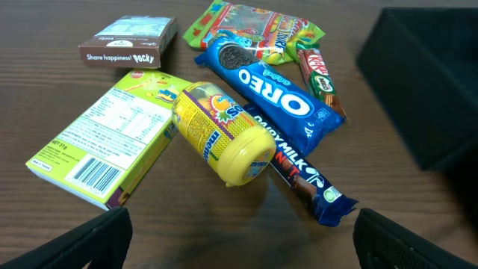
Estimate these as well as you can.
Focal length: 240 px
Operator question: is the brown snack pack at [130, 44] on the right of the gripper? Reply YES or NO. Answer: NO
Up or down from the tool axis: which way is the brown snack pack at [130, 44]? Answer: Up
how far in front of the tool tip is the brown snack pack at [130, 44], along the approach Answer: Roughly 18.9 cm
